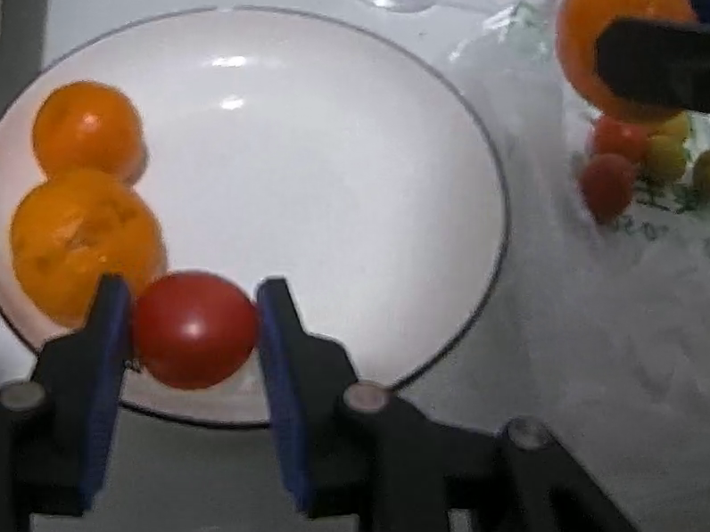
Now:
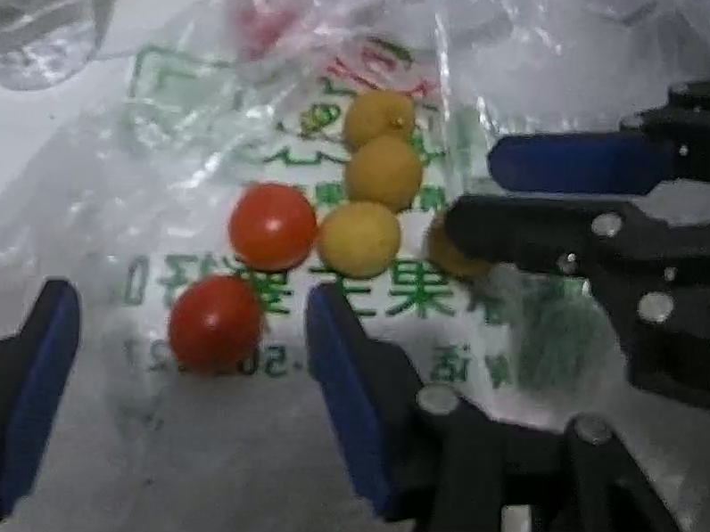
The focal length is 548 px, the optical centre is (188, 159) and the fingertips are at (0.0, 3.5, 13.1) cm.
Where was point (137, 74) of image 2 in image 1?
[517, 19]
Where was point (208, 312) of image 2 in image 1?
[608, 176]
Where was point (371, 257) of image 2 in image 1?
[675, 169]
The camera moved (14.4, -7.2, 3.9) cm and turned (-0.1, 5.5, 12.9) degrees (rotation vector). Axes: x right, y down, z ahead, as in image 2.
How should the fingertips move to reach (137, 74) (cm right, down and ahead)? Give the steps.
Same point in image 1: (517, 19)
Lens distortion: too large to triangulate
Depth by eye ≈ 21.2 cm
Right of the camera = (x - centre x) · depth / focal length = (137 - 188) · 21.2 / 548 = -2.0 cm
Down from the camera = (y - centre y) · depth / focal length = (74 - 159) · 21.2 / 548 = -3.3 cm
From the fingertips = (right, down, depth) - fingertips = (-2.0, -3.3, 21.2) - (0.0, 3.5, 13.1) = (-2.0, -6.8, 8.1) cm
Would the fingertips close on that exact spot? no
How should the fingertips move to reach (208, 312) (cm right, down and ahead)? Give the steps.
Same point in image 1: (608, 176)
Lens distortion: too large to triangulate
Depth by eye ≈ 14.2 cm
Right of the camera = (x - centre x) · depth / focal length = (208 - 188) · 14.2 / 548 = 0.5 cm
Down from the camera = (y - centre y) · depth / focal length = (312 - 159) · 14.2 / 548 = 4.0 cm
From the fingertips = (right, down, depth) - fingertips = (0.5, 4.0, 14.2) - (0.0, 3.5, 13.1) = (0.5, 0.5, 1.1) cm
Would the fingertips close on that exact spot? maybe
